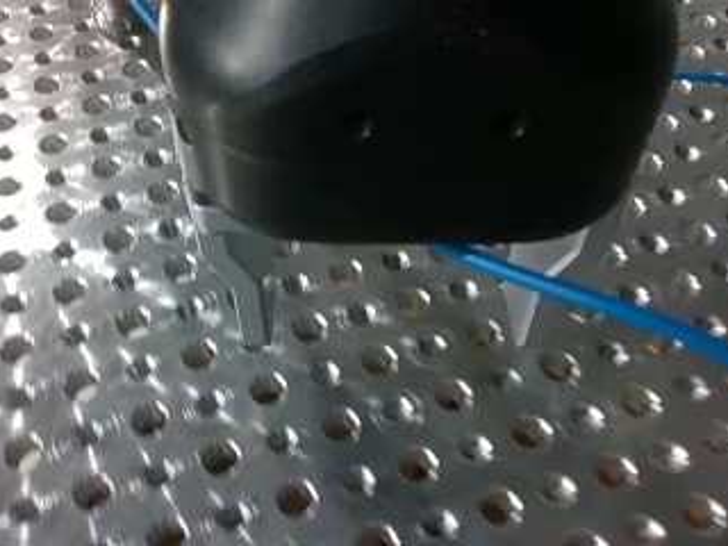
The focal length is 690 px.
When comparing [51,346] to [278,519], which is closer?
[278,519]

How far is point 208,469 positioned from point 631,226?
0.438 ft

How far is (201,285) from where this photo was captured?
18.3 centimetres

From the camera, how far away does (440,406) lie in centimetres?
17.0

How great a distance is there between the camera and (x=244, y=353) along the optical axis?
0.566 ft

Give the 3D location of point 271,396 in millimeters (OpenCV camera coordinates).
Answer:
(-23, 30, 168)

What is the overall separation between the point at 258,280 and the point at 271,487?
0.05 meters

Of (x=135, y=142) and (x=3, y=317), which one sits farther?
(x=135, y=142)

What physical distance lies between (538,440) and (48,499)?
112 millimetres

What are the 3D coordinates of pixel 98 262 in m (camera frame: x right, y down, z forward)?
(-0.072, -0.003, 0.186)

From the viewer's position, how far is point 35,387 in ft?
0.54

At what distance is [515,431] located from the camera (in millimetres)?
165

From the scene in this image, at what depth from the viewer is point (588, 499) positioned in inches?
6.12

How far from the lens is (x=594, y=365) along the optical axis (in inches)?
6.88

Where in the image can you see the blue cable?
[635,319]

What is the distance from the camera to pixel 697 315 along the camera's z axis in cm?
18.4

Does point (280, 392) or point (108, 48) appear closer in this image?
point (280, 392)
